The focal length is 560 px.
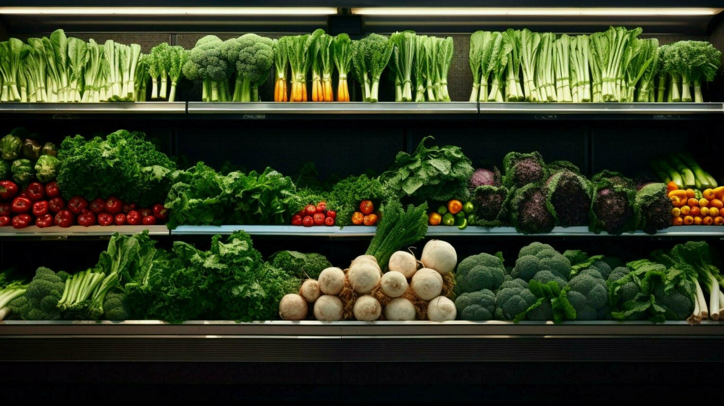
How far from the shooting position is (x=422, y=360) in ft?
11.8

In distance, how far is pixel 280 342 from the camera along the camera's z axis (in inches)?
142

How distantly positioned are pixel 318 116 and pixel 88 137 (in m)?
2.05

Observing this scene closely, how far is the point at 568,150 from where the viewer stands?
15.5 ft

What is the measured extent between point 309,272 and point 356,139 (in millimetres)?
1270

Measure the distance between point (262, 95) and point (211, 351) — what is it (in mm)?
2175

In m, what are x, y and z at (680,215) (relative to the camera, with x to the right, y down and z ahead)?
(2.30, 0.09, 4.13)

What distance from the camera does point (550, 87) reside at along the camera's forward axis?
14.2 feet

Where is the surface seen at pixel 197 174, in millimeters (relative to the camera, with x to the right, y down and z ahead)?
(-1186, -204, 4014)

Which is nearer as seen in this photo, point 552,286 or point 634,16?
point 552,286

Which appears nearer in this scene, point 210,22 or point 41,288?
point 41,288

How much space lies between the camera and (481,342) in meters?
3.62

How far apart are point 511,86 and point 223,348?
2830 millimetres

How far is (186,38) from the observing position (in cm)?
466

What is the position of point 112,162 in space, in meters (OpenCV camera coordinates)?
(-1.70, -0.27, 3.77)

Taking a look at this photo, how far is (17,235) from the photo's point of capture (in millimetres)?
3927

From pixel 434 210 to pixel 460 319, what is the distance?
82 cm

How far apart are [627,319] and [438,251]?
4.33 ft

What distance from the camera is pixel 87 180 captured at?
152 inches

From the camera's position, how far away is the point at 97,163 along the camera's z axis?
3.77m
